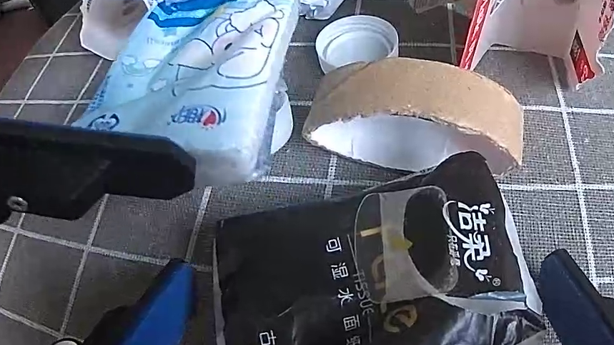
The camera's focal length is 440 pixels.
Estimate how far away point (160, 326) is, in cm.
8.5
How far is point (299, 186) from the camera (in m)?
0.14
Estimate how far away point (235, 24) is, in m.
0.12
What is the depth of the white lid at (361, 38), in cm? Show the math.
Actual size ≈ 3.2 cm
Opposite edges: (315, 51), (396, 30)
Size in the image = √((396 − 315)² + (51 − 30)²) = 84 px
Distance from the camera = focal length × actual size / size in the image = 440 × 3.2 / 84 = 16.8 cm
